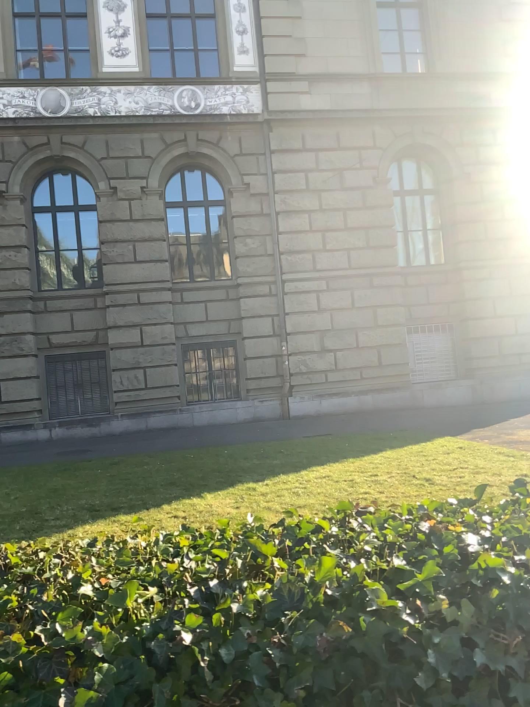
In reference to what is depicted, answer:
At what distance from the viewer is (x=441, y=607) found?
132 cm

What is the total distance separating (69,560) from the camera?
5.38 ft

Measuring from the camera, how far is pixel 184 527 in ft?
6.02

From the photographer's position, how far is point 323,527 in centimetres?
179

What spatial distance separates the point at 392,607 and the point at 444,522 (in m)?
0.40

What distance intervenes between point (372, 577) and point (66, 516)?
3.89 m

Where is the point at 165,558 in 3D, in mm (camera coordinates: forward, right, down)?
(1583, -265, 572)

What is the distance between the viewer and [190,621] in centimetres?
126

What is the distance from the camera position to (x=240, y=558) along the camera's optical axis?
5.15ft

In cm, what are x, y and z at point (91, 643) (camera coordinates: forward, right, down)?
(125, -37, 63)

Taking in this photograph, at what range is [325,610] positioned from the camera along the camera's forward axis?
1305mm

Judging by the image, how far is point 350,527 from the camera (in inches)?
69.6

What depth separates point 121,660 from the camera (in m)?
1.17

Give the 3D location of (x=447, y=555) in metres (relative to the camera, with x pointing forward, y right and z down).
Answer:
(1.54, 0.48, 0.55)
